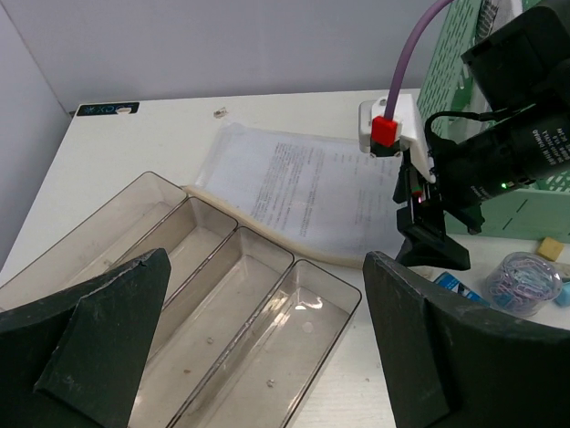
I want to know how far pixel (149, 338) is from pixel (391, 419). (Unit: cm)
It comes to 30.4 cm.
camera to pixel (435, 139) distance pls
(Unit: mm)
336 mm.
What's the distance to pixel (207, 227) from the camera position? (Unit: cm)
It's roughly 47.2 cm from the lens.
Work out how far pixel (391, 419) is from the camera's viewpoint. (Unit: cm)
Maybe 34.2 cm.
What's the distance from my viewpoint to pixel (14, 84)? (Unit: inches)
That's 21.2 in.
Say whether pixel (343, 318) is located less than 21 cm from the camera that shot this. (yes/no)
No.
